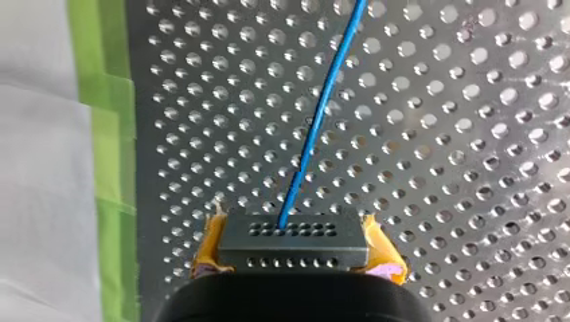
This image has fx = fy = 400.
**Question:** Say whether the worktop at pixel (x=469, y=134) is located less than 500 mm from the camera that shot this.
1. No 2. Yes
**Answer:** 2. Yes

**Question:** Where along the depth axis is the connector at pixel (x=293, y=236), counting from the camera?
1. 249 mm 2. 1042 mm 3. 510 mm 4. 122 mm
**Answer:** 4. 122 mm

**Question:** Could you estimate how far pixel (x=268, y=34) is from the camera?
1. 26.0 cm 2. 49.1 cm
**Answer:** 1. 26.0 cm

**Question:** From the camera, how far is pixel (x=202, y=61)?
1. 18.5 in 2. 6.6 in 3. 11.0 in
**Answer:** 3. 11.0 in

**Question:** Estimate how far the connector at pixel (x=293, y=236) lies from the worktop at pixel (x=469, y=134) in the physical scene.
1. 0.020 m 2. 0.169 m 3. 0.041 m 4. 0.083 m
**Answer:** 2. 0.169 m

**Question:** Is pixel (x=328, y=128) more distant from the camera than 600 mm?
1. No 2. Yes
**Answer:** 1. No

